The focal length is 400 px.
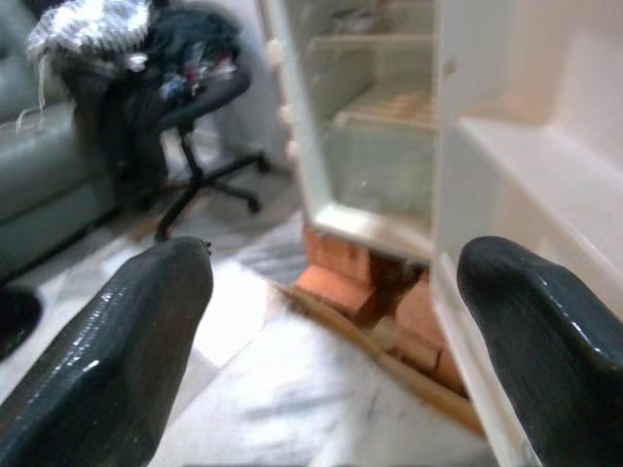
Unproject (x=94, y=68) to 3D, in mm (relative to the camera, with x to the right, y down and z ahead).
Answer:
(-579, -437, 1045)

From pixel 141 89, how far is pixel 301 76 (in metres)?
0.541

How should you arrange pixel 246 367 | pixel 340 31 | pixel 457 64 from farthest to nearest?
pixel 246 367
pixel 340 31
pixel 457 64

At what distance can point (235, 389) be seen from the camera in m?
0.923

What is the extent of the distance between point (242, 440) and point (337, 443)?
0.200 metres

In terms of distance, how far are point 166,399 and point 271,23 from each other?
760 mm

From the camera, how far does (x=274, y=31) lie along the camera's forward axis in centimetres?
72.1

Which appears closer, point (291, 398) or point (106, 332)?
point (106, 332)

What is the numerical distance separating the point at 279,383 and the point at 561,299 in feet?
3.021

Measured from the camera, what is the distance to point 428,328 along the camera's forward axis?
0.779 metres

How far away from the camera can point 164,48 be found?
1.181 metres

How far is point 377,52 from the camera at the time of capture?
96.2cm

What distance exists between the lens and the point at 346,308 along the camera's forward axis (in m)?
0.976

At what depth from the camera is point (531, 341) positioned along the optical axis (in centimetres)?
7.2

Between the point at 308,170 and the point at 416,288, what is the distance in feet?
1.151

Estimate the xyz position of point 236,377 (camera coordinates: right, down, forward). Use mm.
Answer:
(-186, 343, 947)

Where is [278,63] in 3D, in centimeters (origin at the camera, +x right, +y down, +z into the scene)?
(-6.7, -32.3, 75.4)

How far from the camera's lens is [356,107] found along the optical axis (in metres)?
0.867

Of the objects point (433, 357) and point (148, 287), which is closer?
point (148, 287)

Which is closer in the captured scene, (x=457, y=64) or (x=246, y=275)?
(x=457, y=64)

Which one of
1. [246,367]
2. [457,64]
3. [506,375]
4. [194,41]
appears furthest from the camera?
[194,41]

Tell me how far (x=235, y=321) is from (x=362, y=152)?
1.851 ft

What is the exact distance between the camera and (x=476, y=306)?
95 mm
